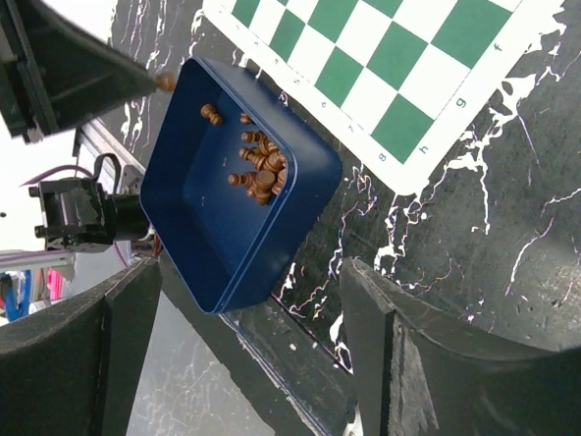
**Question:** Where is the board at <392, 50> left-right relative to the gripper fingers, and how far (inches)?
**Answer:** right by 3.9 inches

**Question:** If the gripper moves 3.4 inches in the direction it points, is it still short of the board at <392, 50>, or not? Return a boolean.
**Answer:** true

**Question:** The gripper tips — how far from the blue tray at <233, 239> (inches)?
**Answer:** roughly 12.0 inches

